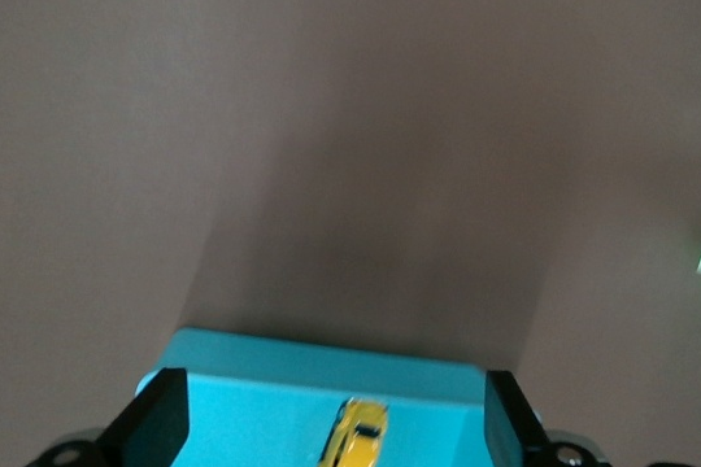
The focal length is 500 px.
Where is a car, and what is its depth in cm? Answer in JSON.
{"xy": [351, 454], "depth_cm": 45.3}
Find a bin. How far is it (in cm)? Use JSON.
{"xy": [262, 372], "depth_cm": 37.5}
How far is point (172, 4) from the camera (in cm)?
40.2
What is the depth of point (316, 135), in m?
0.44
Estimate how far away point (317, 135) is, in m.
0.44
